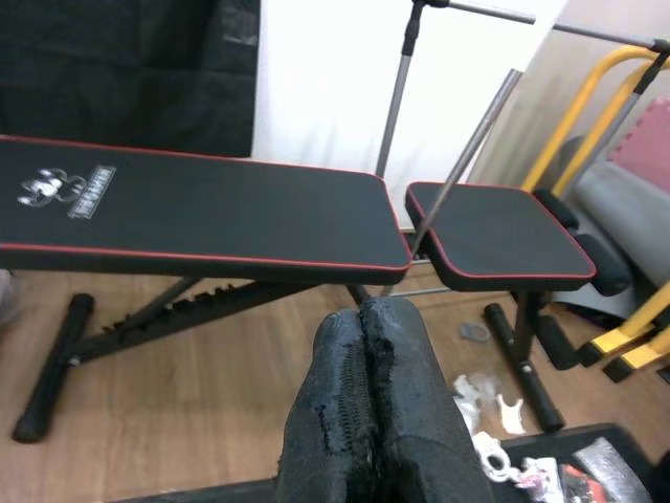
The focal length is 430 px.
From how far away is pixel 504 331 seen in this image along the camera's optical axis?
114.8cm

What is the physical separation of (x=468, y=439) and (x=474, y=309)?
1.227 m

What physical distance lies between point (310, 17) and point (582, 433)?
1.118 m

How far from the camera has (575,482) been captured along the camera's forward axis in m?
0.882

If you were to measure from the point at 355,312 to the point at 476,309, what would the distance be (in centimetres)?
121.0

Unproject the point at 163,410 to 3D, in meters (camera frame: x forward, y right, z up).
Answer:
(0.822, -0.349, -0.315)

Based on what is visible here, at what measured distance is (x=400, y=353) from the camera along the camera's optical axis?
0.247 ft

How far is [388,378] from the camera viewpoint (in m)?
0.070

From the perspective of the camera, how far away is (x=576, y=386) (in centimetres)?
110.6

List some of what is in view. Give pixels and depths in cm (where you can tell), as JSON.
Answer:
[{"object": "white wall", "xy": [325, 74], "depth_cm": 96.3}, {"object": "black weight bench", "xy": [199, 215]}, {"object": "thin metal pole", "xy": [461, 169]}]

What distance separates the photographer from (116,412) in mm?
800

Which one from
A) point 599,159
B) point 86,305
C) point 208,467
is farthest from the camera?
point 599,159

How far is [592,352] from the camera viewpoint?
1.156 metres

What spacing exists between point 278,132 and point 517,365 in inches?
33.02

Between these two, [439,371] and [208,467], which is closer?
[439,371]

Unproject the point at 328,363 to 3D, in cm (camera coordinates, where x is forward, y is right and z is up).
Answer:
(7.7, -0.3, -2.1)

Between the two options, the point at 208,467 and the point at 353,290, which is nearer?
the point at 208,467

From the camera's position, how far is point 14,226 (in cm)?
51.4
